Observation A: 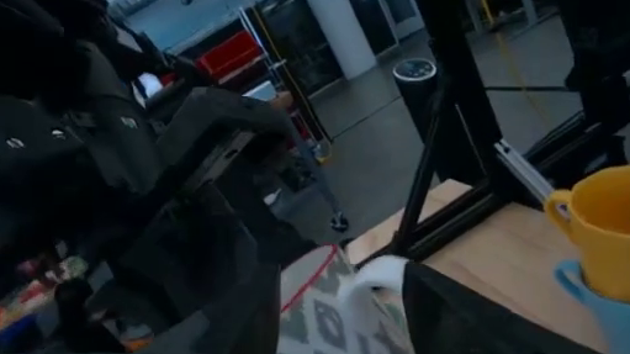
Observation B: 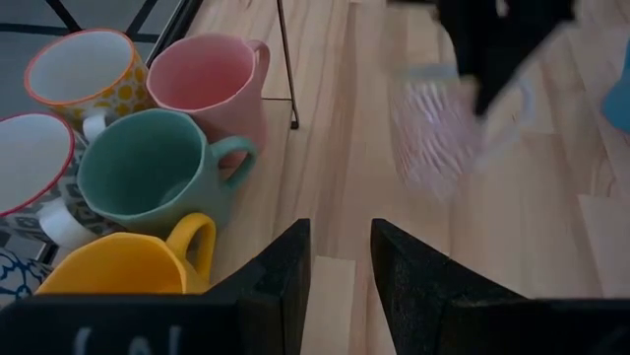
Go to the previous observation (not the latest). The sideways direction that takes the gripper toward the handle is right.
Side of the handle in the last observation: left.
